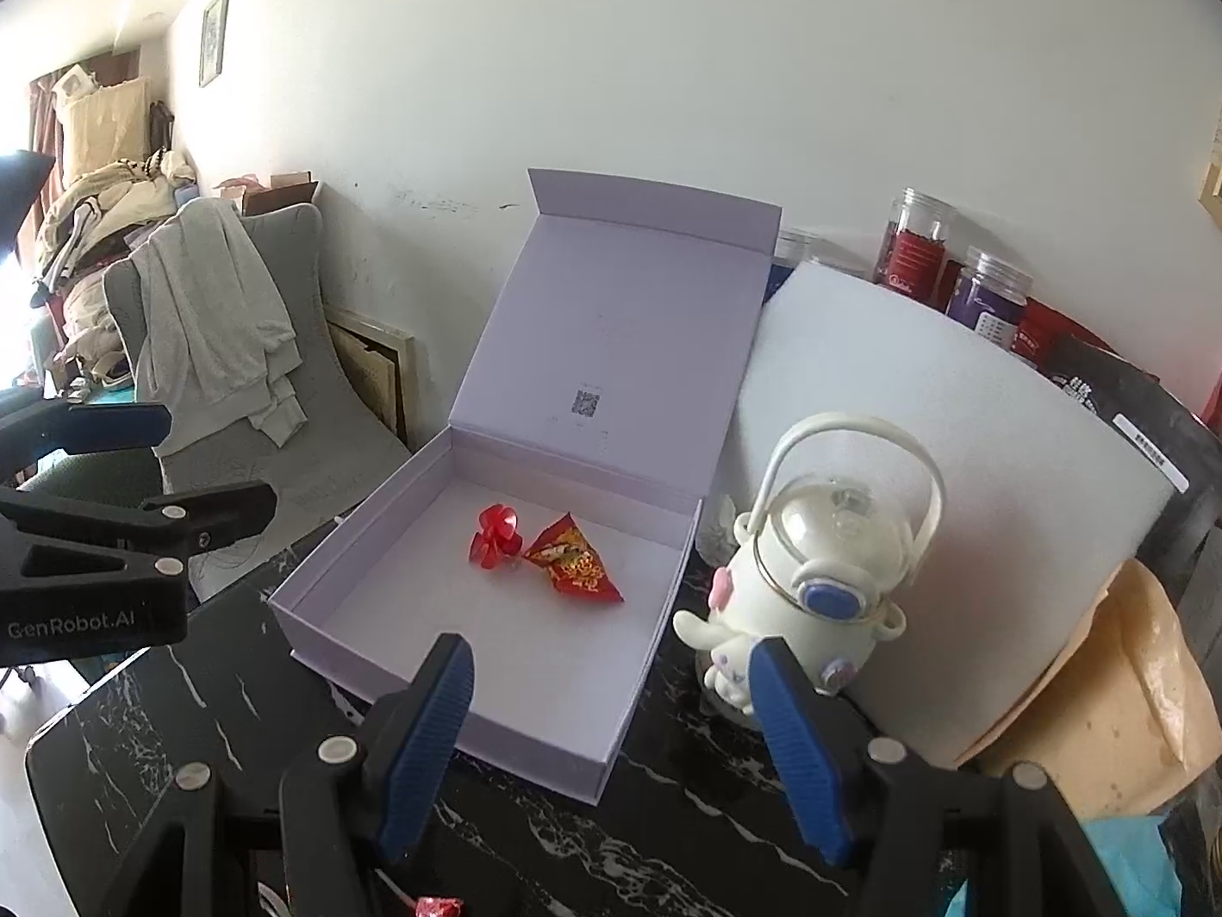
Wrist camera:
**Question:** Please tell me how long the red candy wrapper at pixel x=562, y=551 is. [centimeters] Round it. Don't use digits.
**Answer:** Six centimetres.

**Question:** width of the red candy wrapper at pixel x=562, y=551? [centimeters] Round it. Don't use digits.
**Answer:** Four centimetres.

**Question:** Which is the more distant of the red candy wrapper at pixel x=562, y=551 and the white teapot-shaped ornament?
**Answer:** The red candy wrapper.

